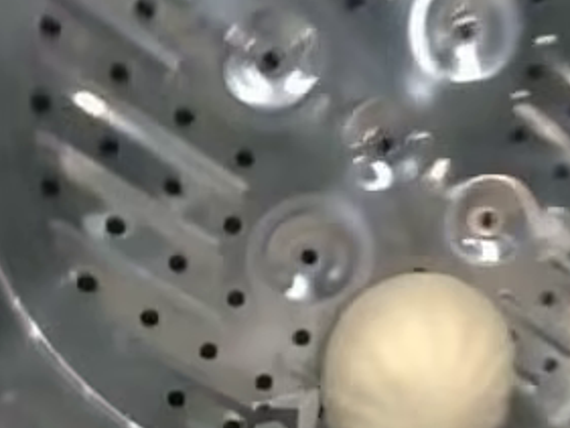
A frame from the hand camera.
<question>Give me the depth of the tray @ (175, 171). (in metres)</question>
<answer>0.251m</answer>
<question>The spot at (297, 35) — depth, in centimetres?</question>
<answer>24.5cm</answer>
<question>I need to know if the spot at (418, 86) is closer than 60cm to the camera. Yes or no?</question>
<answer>yes</answer>
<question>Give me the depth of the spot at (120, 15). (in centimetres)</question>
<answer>24.0cm</answer>
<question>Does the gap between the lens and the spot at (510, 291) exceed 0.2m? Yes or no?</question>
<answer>yes</answer>
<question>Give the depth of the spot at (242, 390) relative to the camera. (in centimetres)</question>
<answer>27.2cm</answer>
